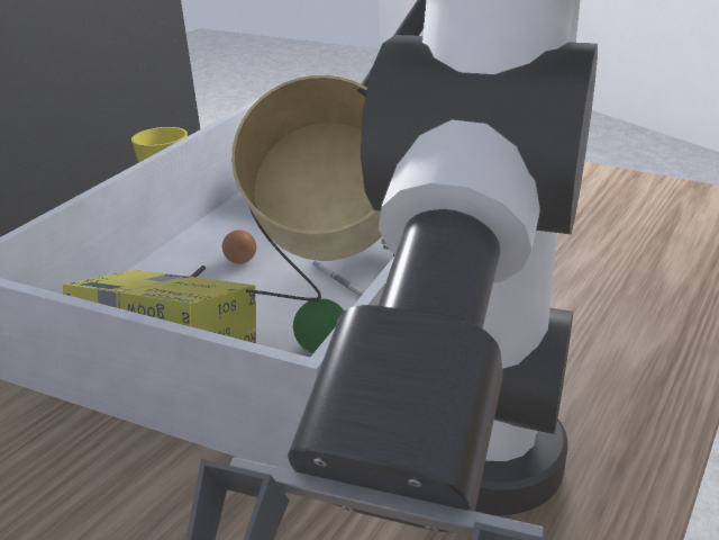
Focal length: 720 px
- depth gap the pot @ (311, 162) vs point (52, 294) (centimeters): 16.9
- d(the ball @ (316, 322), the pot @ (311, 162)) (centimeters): 19.6
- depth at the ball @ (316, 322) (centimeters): 70.2
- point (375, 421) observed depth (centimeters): 24.5
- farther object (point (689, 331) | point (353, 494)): point (689, 331)
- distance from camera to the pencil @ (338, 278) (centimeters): 85.3
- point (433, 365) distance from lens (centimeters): 25.4
